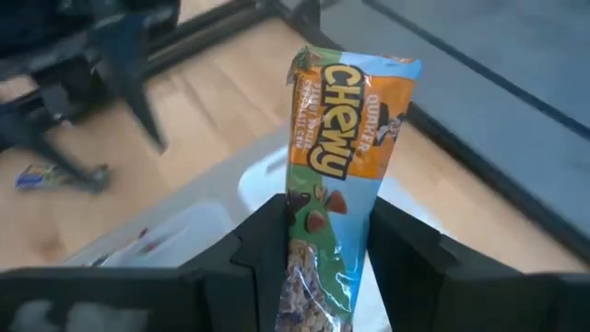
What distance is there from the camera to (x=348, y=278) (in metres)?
0.096

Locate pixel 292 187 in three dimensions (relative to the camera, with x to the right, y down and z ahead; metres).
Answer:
(-0.001, 0.007, 0.096)

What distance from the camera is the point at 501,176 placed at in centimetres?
38.4

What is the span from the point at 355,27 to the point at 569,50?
109.0 centimetres

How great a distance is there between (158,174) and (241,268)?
401 millimetres

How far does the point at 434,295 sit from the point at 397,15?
2.069 m

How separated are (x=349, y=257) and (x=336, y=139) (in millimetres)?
37

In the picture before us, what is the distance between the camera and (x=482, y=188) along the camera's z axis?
394 mm

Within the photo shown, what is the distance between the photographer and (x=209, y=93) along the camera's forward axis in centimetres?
49.2

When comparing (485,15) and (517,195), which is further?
(485,15)

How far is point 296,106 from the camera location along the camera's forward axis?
0.092 meters

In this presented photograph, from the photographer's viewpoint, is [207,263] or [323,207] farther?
[323,207]

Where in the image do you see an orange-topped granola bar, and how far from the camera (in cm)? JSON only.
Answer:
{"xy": [336, 158], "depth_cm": 9.2}

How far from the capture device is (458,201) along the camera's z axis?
38.6 centimetres

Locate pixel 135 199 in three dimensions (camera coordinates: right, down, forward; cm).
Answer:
(-21.3, 4.4, 40.1)

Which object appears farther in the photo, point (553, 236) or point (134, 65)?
point (553, 236)

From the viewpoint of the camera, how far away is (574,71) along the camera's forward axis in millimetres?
1480

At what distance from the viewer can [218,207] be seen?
0.392 metres
